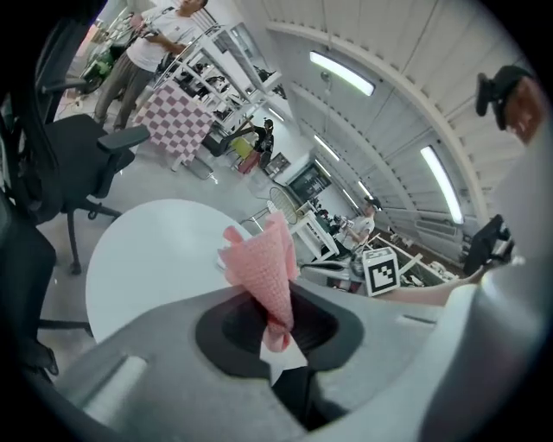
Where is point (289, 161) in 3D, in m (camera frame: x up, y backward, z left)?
(1.950, -4.312, -0.486)

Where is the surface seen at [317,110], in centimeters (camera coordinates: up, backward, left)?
(300.8, -296.8, -116.7)

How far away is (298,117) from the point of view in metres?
3.947

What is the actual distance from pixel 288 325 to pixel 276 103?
5536mm

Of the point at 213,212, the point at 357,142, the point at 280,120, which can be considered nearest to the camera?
the point at 213,212

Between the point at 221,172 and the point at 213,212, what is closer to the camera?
the point at 213,212

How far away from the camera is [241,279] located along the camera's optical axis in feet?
0.242

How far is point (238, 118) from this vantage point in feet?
9.476

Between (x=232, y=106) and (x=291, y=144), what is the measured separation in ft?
8.046

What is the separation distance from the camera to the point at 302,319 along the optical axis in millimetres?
73

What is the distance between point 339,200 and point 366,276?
15.261ft

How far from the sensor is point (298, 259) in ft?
7.681

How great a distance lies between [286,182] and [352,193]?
236.4 centimetres

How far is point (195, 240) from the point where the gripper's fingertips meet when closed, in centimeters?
26.6

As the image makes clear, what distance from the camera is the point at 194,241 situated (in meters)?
0.281

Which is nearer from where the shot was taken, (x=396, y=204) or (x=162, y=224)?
(x=162, y=224)

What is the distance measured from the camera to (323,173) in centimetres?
415.0

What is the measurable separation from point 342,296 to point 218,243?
342mm

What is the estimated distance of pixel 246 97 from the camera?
7.783 ft

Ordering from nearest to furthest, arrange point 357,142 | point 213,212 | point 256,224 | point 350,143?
point 213,212, point 256,224, point 357,142, point 350,143

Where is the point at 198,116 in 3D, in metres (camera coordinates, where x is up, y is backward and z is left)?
(0.940, -0.927, 0.718)

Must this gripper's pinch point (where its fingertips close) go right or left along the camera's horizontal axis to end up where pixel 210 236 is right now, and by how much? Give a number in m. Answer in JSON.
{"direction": "left", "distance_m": 0.185}

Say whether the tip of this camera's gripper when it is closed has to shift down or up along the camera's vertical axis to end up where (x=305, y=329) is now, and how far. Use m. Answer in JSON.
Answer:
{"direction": "down", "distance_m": 0.022}

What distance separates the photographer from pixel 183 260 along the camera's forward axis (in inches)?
8.98

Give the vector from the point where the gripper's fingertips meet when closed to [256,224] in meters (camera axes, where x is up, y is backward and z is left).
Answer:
(-0.055, -1.932, 0.318)

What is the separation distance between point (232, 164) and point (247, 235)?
3.225m

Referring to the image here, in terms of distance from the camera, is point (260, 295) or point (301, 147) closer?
point (260, 295)
